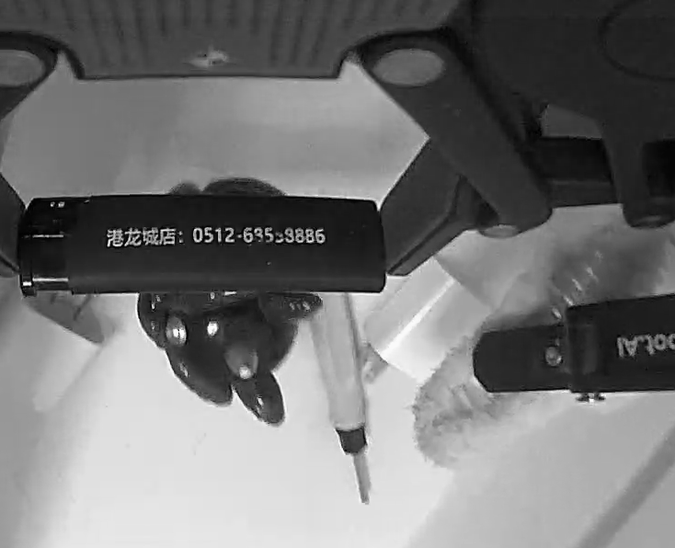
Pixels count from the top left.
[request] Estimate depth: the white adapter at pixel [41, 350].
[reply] 29.9 cm
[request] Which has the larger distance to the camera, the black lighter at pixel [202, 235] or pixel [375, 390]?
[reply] Pixel [375, 390]
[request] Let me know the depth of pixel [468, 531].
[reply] 40.5 cm
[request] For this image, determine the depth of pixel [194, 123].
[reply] 28.2 cm
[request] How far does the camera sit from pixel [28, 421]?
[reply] 31.6 cm
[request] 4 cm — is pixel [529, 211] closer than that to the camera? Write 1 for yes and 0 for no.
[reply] 0
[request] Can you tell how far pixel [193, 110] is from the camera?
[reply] 28.0 cm
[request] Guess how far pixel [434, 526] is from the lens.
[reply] 43.3 cm
